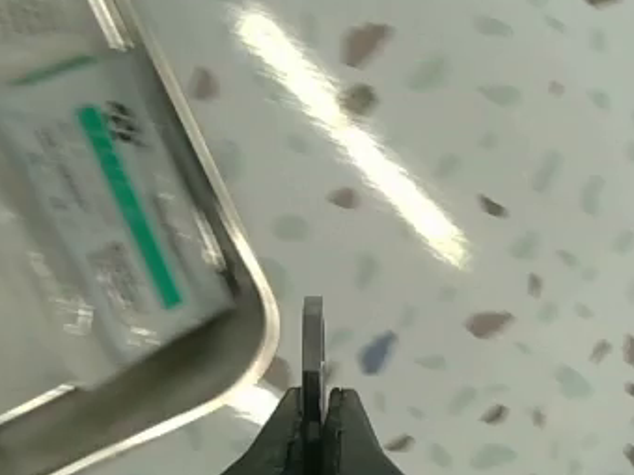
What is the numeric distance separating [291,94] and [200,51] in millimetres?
34

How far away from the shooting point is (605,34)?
289mm

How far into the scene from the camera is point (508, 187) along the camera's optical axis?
29.7cm

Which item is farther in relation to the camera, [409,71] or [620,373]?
[620,373]

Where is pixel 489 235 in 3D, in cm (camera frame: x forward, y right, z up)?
(30.1, 7.2, 0.1)

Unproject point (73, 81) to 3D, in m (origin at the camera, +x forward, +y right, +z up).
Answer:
(0.227, -0.073, 0.047)

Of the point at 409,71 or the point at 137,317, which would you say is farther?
the point at 409,71

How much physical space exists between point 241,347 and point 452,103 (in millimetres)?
123

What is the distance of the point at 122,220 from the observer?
0.24 meters

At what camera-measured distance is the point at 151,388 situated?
25.2 centimetres

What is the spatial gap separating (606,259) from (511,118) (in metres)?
0.09

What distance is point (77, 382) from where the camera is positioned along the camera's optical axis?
0.806 feet

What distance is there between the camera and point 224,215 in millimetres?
256

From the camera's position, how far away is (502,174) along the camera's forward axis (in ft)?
0.97

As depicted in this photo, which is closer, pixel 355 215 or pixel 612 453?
pixel 355 215

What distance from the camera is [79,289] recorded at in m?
0.24

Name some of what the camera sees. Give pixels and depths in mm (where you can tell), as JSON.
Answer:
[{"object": "thin flat steel instrument", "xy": [314, 332]}, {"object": "tray", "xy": [196, 384], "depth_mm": 244}]

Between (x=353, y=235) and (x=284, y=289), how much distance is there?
1.33 inches
